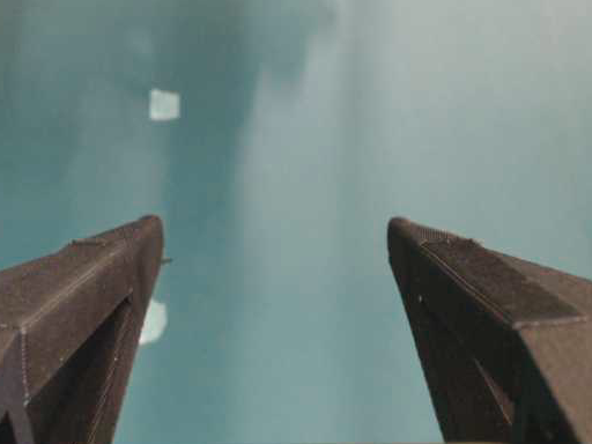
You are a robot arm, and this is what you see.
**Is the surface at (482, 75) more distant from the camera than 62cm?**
Nope

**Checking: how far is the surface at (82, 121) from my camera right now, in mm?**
294

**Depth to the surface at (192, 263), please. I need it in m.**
0.288

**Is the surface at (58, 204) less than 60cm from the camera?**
Yep

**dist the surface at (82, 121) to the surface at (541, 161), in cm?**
19.9

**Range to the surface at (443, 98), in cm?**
32.4

